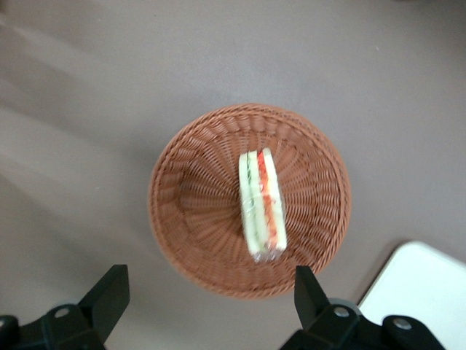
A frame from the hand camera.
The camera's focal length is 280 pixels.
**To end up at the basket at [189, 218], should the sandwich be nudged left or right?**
Left

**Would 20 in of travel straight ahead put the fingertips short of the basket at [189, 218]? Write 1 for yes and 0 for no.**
0

